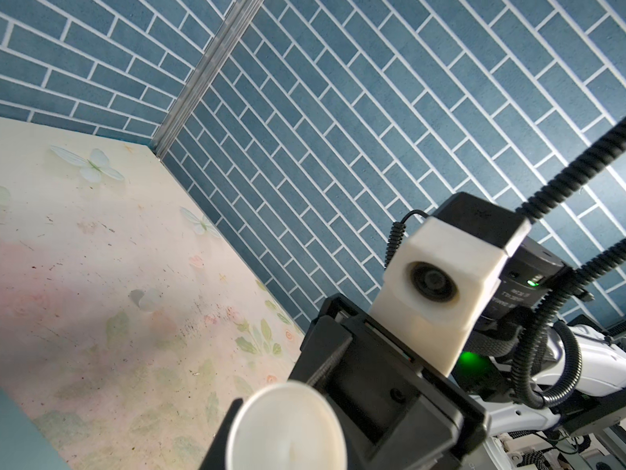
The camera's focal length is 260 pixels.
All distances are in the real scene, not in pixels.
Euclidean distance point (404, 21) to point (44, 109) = 705 mm.
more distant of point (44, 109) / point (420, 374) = Point (44, 109).
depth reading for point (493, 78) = 584 mm.
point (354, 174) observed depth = 652 mm.
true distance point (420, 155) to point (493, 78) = 170 mm.
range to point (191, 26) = 560 mm.
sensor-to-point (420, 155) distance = 623 mm.
